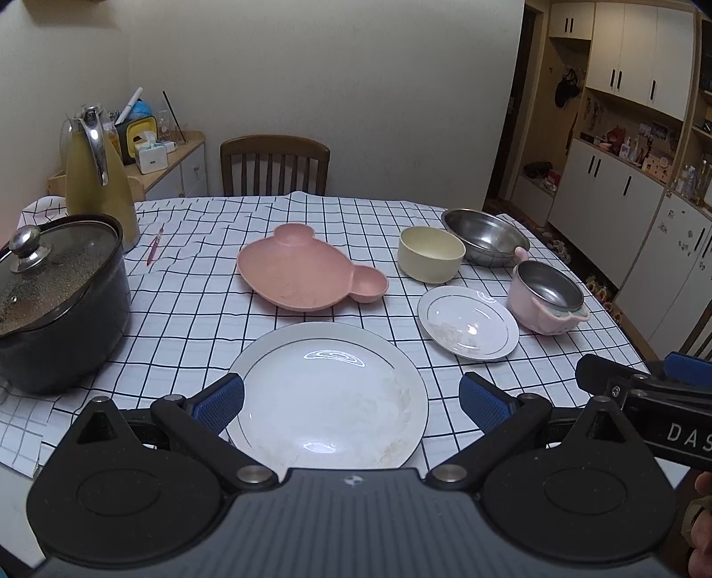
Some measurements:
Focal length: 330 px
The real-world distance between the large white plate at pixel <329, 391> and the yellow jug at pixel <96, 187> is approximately fifty centimetres.
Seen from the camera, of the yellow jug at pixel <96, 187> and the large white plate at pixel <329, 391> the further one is the yellow jug.
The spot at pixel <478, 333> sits forty-five centimetres from the camera.
